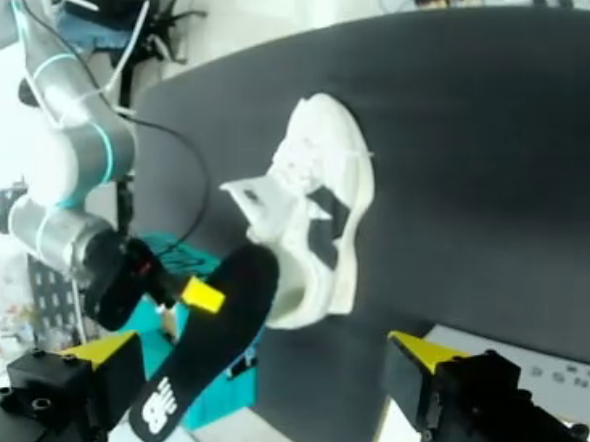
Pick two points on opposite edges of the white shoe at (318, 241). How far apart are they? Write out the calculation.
Actual size ≈ 23.8 cm
Edge pixels: (284, 137), (342, 313)
Size in pixels = √((342 − 284)² + (313 − 137)²) = 185 px
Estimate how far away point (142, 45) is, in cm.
218.6
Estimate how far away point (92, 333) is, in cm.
310.2
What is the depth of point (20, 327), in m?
2.55
